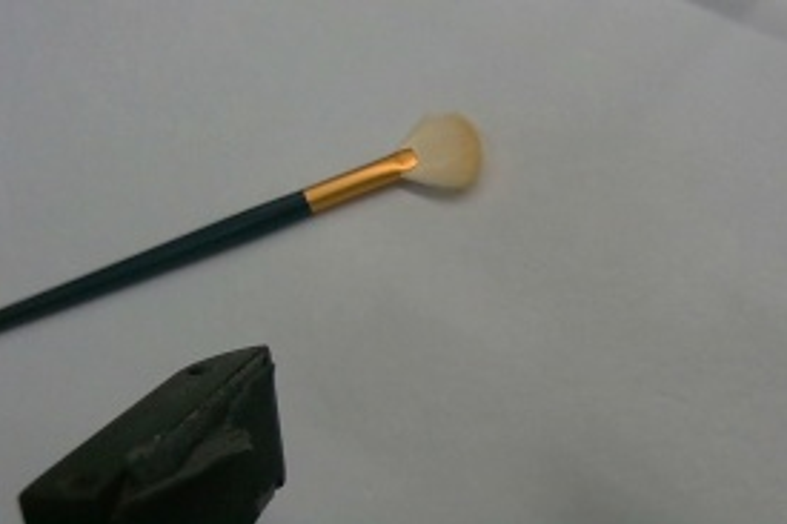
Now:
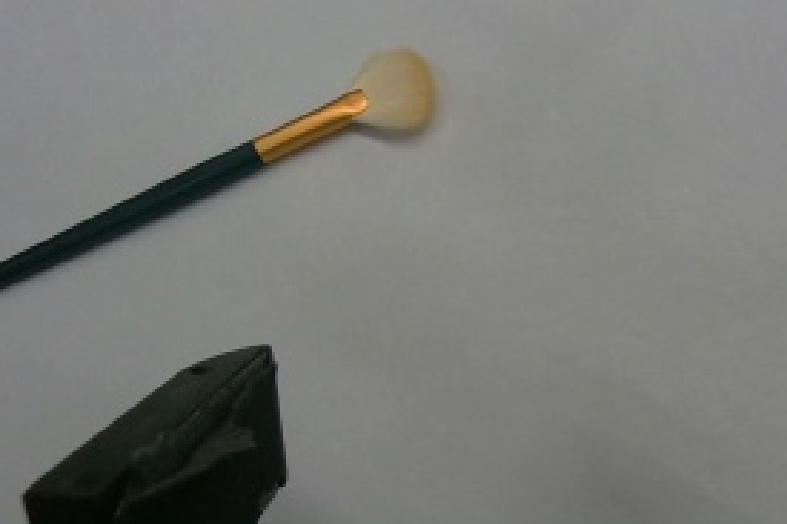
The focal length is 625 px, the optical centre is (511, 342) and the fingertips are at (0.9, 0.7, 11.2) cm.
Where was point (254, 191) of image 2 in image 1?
[299, 238]
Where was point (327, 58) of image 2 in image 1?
[378, 119]
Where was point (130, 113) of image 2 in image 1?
[183, 158]
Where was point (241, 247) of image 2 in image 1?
[282, 291]
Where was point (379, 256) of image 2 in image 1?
[418, 306]
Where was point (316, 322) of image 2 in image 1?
[350, 366]
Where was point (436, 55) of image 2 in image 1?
[483, 122]
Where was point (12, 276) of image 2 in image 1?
[53, 305]
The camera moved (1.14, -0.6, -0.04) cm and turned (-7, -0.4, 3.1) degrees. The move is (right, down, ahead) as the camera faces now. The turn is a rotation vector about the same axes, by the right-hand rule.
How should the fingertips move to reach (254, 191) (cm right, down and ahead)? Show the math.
In image 1: (299, 238)
Lens distortion: small
Without the rotation = (299, 238) rotated by (7, 0.4, -3.1) degrees = (291, 170)
Shift in x = 291 - 254 = 37 px
Pixels from centre = 291 - 511 = -220 px
Depth = (focal length * move right - pixels from centre * move ahead) / shift = (625 * 1.14 - (-220) * (-0.04)) / 37 = (712.5 - 8.8) / 37 = 703.7 / 37 = 19.0 cm
Right of the camera = (x - centre x) * depth / focal length = (254 - 511) * 19.0 / 625 = -7.8 cm
Down from the camera = (y - centre y) * depth / focal length = (191 - 342) * 19.0 / 625 = -4.6 cm
From the fingertips = (right, down, depth) - fingertips = (-7.8, -4.6, 19.0) - (0.9, 0.7, 11.2) = (-8.7, -5.3, 7.8) cm
Between the fingers? no
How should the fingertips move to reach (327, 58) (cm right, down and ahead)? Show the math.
In image 1: (378, 119)
Lens distortion: small
Without the rotation = (378, 119) rotated by (7, 0.4, -3.1) degrees = (361, 37)
Shift in x = 361 - 327 = 34 px
Pixels from centre = 361 - 511 = -150 px
Depth = (focal length * move right - pixels from centre * move ahead) / shift = (625 * 1.14 - (-150) * (-0.04)) / 34 = (712.5 - 6) / 34 = 706.5 / 34 = 20.8 cm
Right of the camera = (x - centre x) * depth / focal length = (327 - 511) * 20.8 / 625 = -6.1 cm
Down from the camera = (y - centre y) * depth / focal length = (58 - 342) * 20.8 / 625 = -9.5 cm
From the fingertips = (right, down, depth) - fingertips = (-6.1, -9.5, 20.8) - (0.9, 0.7, 11.2) = (-7.0, -10.2, 9.6) cm
Between the fingers? no
